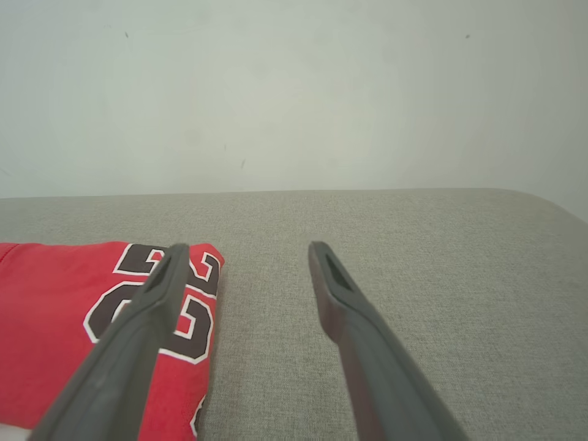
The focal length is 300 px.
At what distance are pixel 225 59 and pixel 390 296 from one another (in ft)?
1.597

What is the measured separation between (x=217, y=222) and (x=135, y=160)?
14.54 inches

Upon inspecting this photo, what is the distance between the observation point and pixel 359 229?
33.9cm

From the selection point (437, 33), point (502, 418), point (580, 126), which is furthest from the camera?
point (580, 126)

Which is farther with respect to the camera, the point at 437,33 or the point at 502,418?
the point at 437,33

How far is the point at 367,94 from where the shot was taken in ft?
1.812

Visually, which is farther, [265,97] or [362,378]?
[265,97]

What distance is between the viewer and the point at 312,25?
51.2 centimetres

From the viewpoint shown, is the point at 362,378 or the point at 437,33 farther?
the point at 437,33

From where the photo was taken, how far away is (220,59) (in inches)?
20.98

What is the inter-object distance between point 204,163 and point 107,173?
0.225m

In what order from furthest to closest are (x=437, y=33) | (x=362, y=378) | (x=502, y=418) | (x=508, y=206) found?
1. (x=437, y=33)
2. (x=508, y=206)
3. (x=502, y=418)
4. (x=362, y=378)

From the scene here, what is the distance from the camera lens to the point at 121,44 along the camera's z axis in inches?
20.59

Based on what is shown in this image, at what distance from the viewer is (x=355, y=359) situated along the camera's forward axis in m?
0.072

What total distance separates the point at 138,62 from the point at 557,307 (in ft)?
2.195

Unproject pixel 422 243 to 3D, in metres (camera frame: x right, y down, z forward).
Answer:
(0.129, 0.023, 0.317)

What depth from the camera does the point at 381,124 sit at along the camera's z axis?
1.874 feet

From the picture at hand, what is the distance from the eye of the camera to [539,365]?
19.7 centimetres

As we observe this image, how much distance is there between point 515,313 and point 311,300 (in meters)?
0.152

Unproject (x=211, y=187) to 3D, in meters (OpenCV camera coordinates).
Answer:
(-0.177, -0.071, 0.633)

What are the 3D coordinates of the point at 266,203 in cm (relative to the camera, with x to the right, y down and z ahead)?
(-3.8, -2.4, 41.2)

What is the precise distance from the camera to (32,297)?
0.192m

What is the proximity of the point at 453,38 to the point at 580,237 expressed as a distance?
1.172 ft
